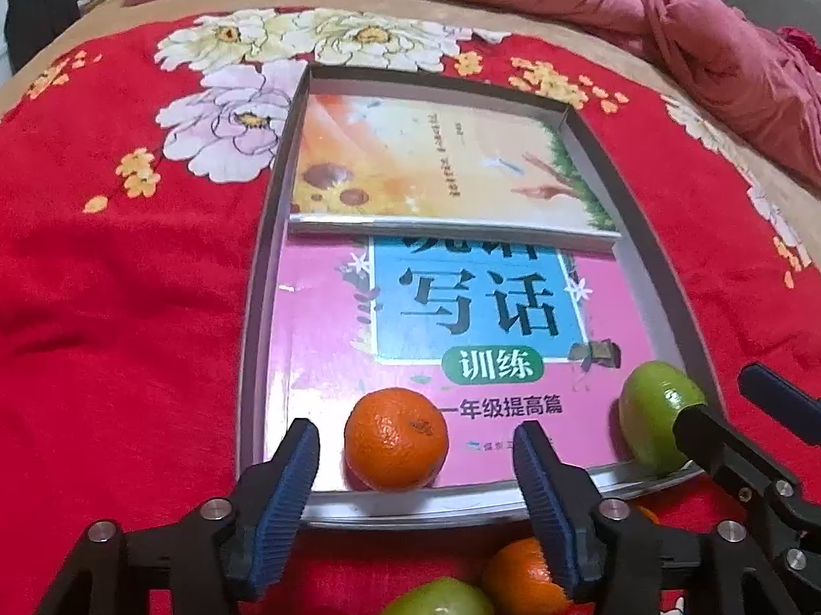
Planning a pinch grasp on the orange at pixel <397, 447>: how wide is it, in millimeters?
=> Measured across, the orange at pixel <397, 447> comes to 38 millimeters.
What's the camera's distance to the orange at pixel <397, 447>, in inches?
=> In camera coordinates, the orange at pixel <397, 447> has a depth of 5.4 inches.
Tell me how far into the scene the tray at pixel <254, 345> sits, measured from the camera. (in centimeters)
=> The tray at pixel <254, 345> sits 15.6 centimeters from the camera.
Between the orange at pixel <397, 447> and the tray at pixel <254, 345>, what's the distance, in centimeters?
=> In the real scene, the orange at pixel <397, 447> and the tray at pixel <254, 345> are separated by 7.0 centimeters, point to point.
